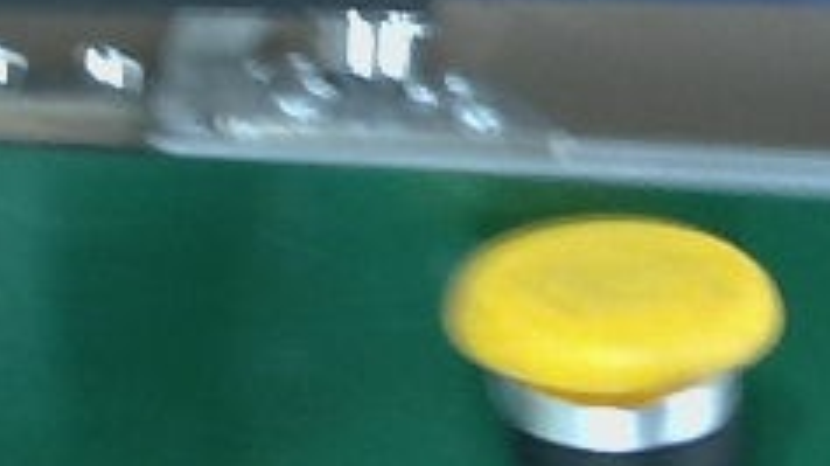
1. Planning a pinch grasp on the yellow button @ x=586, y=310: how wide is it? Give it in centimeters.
Approx. 2.4 cm
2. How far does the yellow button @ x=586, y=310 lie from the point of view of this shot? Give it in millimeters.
Approx. 209 mm
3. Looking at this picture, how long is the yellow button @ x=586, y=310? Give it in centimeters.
Approx. 4.5 cm
